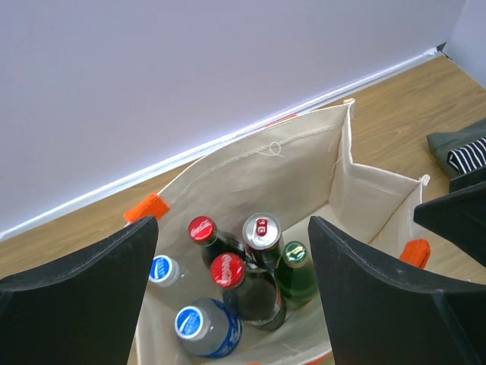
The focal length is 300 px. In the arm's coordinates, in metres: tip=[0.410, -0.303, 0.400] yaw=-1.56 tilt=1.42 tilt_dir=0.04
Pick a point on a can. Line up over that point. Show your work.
Can: pixel (262, 232)
Where the gripper would land: (266, 294)
Error right in the image ≈ -0.009 m
Error up in the image ≈ 0.093 m
Image right, in the arm's axes = (cos(yaw), sin(yaw)) = (cos(-1.56), sin(-1.56)) = (0.011, -1.000)
Image up, in the arm's axes = (-sin(yaw), cos(yaw)) = (1.000, 0.011)
Move = error right · image right + error up · image up = -0.009 · (0.011, -1.000) + 0.093 · (1.000, 0.011) = (0.093, 0.010) m
Target = tip + move = (0.410, -0.303) + (0.093, 0.010) = (0.503, -0.293) m
Length of the move = √(0.093² + 0.010²) = 0.094 m
Lined up to begin with (within 0.02 m)? 0.094 ≥ 0.02, so no
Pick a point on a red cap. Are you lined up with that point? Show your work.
Red cap: pixel (226, 269)
Where the gripper would land: (266, 294)
Error right in the image ≈ -0.023 m
Error up in the image ≈ 0.003 m
Image right, in the arm's axes = (cos(yaw), sin(yaw)) = (cos(-1.56), sin(-1.56)) = (0.011, -1.000)
Image up, in the arm's axes = (-sin(yaw), cos(yaw)) = (1.000, 0.011)
Move = error right · image right + error up · image up = -0.023 · (0.011, -1.000) + 0.003 · (1.000, 0.011) = (0.003, 0.023) m
Target = tip + move = (0.410, -0.303) + (0.003, 0.023) = (0.413, -0.280) m
Length of the move = √(0.003² + 0.023²) = 0.023 m
Lined up (within 0.02 m)? 0.023 ≥ 0.02, so no
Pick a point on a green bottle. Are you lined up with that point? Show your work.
Green bottle: pixel (294, 273)
Where the gripper would land: (266, 294)
Error right in the image ≈ 0.029 m
Error up in the image ≈ 0.033 m
Image right, in the arm's axes = (cos(yaw), sin(yaw)) = (cos(-1.56), sin(-1.56)) = (0.011, -1.000)
Image up, in the arm's axes = (-sin(yaw), cos(yaw)) = (1.000, 0.011)
Move = error right · image right + error up · image up = 0.029 · (0.011, -1.000) + 0.033 · (1.000, 0.011) = (0.033, -0.029) m
Target = tip + move = (0.410, -0.303) + (0.033, -0.029) = (0.443, -0.332) m
Length of the move = √(0.033² + (-0.029)²) = 0.044 m
Lined up (within 0.02 m)? 0.044 ≥ 0.02, so no
